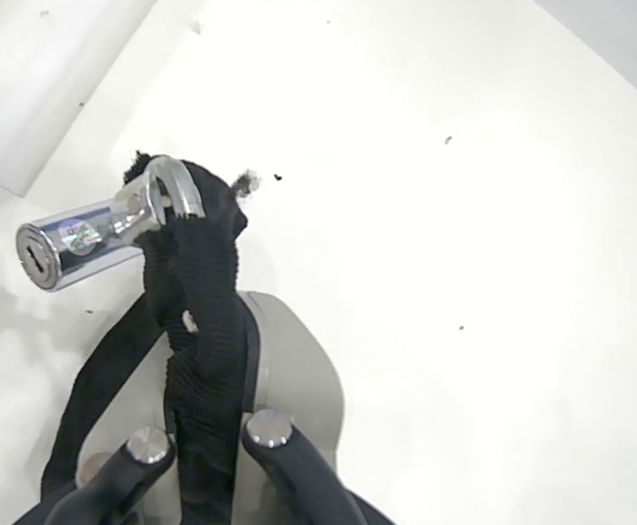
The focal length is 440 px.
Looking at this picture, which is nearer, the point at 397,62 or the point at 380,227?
the point at 380,227

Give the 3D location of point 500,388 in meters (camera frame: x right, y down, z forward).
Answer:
(0.123, 0.086, 0.317)

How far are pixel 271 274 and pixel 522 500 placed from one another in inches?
9.34

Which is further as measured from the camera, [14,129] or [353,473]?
[353,473]

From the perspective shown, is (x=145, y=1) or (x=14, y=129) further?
(x=145, y=1)

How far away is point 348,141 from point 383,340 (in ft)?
0.428

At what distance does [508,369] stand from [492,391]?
0.77 inches

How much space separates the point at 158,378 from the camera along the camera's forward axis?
93mm

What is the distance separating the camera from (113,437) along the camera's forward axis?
7.9 centimetres

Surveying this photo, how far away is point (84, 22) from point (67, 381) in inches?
7.30

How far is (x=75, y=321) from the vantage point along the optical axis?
0.718ft

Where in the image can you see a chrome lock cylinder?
(75, 241)

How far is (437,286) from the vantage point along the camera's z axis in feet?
1.017

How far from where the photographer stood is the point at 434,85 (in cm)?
33.6

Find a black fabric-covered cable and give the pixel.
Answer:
(193, 318)

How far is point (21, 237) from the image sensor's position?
3.92 inches

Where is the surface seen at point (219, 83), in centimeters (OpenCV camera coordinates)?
(-6.2, -11.0, 27.6)

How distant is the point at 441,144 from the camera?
330 millimetres

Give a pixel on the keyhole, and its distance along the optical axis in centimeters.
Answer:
[34,258], 10.0 centimeters

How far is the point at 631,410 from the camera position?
0.359 m
